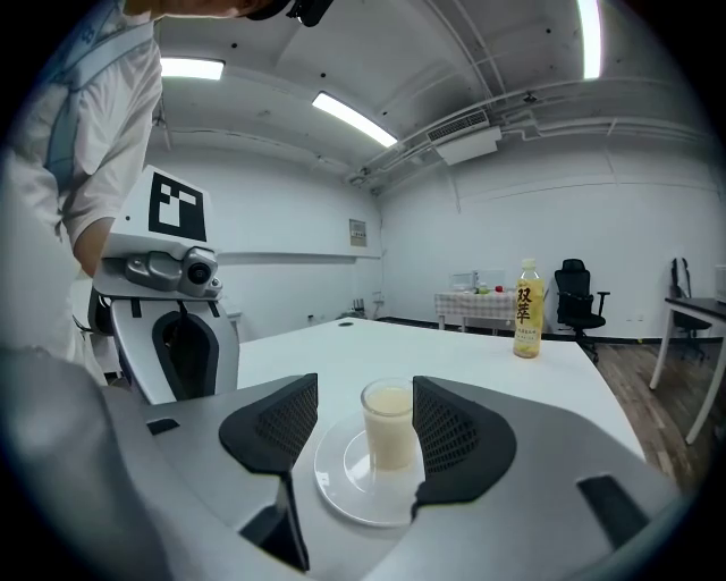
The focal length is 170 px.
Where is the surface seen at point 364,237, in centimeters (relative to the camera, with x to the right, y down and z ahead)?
(1.5, -109.7, 348.2)

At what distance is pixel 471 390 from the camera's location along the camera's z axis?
60mm

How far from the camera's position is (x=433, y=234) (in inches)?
114.79

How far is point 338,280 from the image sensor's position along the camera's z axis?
10.247 ft

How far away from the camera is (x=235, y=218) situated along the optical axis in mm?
1895

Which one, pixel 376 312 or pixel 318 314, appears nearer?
pixel 318 314

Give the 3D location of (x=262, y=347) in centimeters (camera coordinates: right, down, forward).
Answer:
(-33.0, 18.8, 49.7)

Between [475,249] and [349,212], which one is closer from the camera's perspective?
[475,249]

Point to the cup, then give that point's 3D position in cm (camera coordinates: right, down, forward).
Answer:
(390, 424), at (2.1, 10.5, 11.2)

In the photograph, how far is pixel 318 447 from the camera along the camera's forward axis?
14.7 cm

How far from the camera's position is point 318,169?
8.761ft

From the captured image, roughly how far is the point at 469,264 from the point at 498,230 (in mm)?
703

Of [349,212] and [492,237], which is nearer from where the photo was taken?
[492,237]

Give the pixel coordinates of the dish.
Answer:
[339,482]

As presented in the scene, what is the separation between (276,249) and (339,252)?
114.0cm

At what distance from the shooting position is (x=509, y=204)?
1.923 m

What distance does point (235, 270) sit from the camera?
1992 millimetres

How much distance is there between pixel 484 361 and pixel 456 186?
10.510 feet

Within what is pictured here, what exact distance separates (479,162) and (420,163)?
106.7 cm
